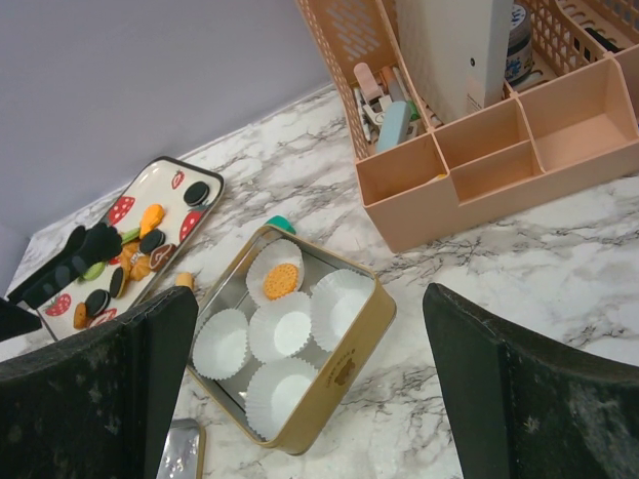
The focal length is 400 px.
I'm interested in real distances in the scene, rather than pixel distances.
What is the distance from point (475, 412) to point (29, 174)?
0.947 m

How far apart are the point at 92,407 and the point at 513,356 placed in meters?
0.088

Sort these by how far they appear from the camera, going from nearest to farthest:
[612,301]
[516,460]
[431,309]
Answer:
[516,460]
[431,309]
[612,301]

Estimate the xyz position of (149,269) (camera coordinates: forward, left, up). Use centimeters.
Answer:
(61.7, 26.2, -4.6)

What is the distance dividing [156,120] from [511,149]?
60.2cm

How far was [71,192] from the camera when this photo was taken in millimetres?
842

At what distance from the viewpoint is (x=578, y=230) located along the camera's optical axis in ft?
1.201

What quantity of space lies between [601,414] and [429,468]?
0.314 m

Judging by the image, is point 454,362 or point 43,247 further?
point 43,247

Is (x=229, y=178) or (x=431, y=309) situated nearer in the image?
(x=431, y=309)

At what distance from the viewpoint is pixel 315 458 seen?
1.186 feet

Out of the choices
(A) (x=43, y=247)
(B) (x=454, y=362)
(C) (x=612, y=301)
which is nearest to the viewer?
(B) (x=454, y=362)

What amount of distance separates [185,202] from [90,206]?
309 mm

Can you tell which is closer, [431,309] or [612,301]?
[431,309]

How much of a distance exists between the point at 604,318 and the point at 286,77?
0.568 m

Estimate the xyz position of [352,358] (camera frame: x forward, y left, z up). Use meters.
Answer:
(0.368, -0.030, -0.109)

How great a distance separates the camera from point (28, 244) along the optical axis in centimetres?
93.6

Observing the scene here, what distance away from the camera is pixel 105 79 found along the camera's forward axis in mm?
652

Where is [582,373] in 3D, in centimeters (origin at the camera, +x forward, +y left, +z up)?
(6.4, -4.2, -2.2)

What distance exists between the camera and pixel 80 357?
0.082 m

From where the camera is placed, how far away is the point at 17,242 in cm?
91.5

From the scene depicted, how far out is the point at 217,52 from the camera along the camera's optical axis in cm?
63.4

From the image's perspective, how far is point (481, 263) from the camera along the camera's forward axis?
15.43 inches
